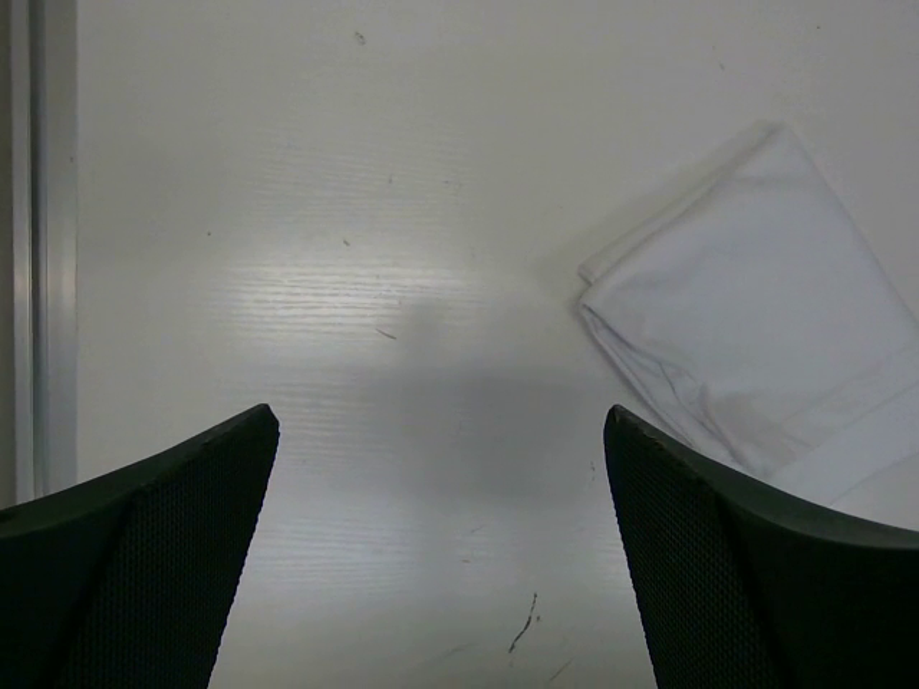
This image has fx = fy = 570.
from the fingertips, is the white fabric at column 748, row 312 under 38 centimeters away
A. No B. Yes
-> B. Yes
